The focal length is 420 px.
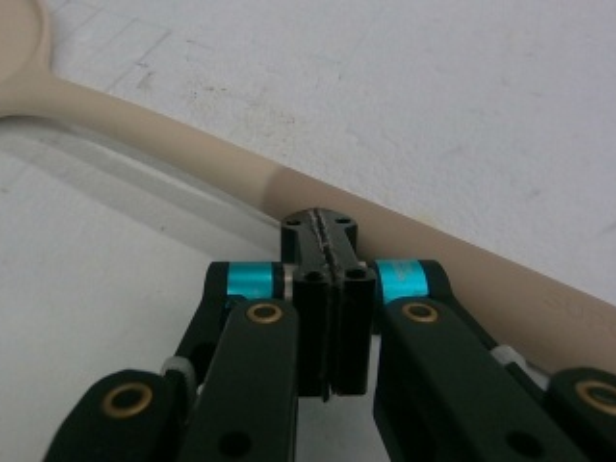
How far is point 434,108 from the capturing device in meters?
0.15

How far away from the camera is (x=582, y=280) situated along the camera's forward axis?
118 millimetres

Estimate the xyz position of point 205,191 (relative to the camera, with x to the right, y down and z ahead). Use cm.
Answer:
(-3.2, -1.2, 12.8)

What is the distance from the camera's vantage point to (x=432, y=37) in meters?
0.17

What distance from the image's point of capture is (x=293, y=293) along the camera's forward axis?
76mm

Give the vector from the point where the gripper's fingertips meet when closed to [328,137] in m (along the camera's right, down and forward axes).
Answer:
(0.008, -0.038, 0.029)

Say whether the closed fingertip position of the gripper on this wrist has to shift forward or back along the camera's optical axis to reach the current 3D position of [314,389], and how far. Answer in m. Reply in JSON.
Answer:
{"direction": "back", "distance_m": 0.034}

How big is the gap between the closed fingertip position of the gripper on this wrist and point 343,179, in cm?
3.2

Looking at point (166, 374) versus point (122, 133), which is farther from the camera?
point (122, 133)

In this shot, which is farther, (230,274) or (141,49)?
(141,49)

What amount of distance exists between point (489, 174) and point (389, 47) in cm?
6.9

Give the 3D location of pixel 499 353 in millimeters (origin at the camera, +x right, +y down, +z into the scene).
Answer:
(29, 19, 67)

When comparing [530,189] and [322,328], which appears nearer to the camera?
[322,328]

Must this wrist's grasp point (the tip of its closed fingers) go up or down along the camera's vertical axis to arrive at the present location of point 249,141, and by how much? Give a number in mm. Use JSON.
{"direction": "up", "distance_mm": 36}

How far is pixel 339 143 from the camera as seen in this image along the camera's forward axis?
0.14 m

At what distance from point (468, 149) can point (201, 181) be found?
8.7 centimetres

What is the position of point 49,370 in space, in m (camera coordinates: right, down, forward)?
(-0.064, 0.034, 0.097)

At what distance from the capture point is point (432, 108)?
0.15 metres

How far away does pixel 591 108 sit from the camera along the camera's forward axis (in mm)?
153

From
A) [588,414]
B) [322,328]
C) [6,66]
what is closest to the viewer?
[588,414]

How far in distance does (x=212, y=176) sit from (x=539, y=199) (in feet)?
0.32

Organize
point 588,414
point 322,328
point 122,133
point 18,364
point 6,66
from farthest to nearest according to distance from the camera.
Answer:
point 6,66, point 122,133, point 18,364, point 322,328, point 588,414

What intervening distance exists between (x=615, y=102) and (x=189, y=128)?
5.77 inches

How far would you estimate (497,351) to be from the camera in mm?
67

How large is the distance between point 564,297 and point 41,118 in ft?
0.55

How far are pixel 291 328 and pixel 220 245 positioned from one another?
2.31 inches

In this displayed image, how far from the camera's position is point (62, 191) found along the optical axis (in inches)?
4.95
